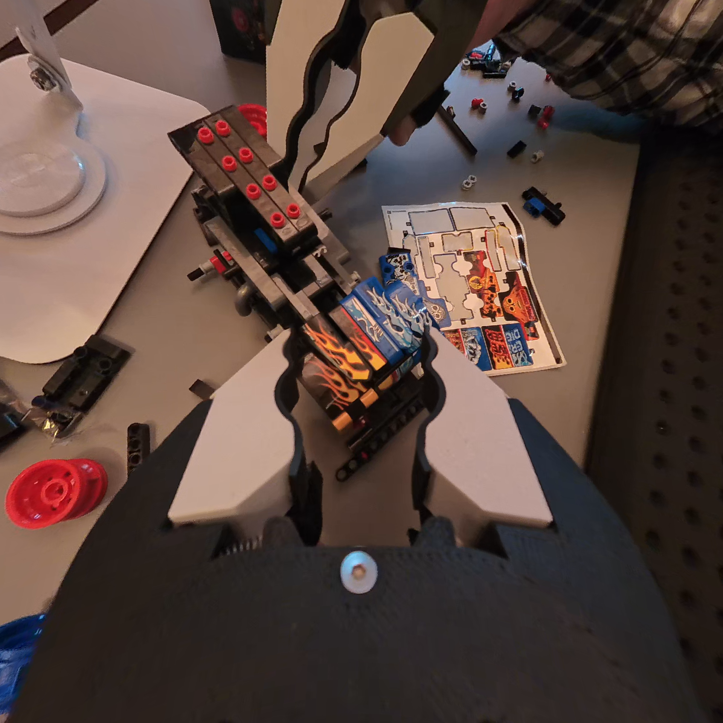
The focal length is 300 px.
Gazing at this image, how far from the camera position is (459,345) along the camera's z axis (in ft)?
0.693

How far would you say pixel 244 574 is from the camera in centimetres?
4.9

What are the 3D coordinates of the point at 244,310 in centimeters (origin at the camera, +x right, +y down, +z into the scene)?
(-6.4, -2.8, 16.7)

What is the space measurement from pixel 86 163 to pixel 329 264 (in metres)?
0.205

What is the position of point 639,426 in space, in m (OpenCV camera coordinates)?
(0.171, 0.040, 0.186)

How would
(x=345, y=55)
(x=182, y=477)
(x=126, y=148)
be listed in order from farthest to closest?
(x=126, y=148), (x=345, y=55), (x=182, y=477)

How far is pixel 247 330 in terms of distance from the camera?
0.648 ft

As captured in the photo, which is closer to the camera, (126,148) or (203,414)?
(203,414)

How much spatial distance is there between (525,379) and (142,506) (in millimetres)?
217

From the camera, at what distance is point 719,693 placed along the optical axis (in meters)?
0.149

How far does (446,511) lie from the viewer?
6.8 centimetres

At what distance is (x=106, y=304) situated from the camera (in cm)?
18.9

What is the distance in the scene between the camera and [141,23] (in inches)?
10.36

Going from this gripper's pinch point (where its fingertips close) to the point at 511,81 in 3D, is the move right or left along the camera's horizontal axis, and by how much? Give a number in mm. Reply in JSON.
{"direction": "right", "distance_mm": 144}

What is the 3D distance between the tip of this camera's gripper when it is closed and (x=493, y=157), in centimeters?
22.9

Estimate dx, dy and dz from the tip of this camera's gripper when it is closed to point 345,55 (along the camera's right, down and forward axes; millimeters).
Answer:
(-8, -140, 3)

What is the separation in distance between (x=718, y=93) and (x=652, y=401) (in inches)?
9.28

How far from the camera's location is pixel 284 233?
13.1cm

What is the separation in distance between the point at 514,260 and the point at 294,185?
179 millimetres

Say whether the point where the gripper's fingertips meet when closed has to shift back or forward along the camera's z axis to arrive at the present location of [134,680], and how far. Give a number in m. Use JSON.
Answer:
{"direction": "back", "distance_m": 0.113}

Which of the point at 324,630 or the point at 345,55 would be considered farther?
the point at 345,55

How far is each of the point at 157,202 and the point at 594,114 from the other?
400 mm

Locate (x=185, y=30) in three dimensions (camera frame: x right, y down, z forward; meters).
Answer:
(-0.155, -0.291, 0.267)

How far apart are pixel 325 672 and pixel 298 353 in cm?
11.5

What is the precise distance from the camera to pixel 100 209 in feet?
0.677

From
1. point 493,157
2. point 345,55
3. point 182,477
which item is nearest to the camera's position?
point 182,477

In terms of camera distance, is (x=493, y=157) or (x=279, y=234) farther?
(x=493, y=157)
